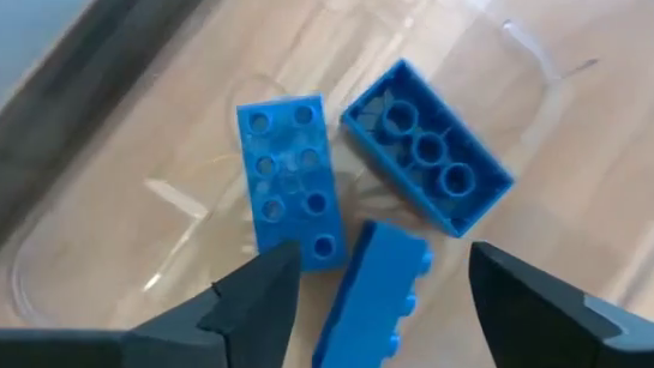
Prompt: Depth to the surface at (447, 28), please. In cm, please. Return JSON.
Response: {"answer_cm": 17.6}

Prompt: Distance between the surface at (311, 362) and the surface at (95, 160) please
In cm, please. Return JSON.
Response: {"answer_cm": 12.5}

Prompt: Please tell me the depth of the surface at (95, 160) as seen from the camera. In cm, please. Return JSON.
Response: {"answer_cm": 16.8}

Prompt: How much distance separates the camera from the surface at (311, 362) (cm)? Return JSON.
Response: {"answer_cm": 16.5}

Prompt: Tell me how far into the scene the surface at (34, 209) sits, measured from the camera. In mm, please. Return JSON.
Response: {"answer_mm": 163}

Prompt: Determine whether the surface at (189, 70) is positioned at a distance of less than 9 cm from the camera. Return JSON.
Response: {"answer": false}

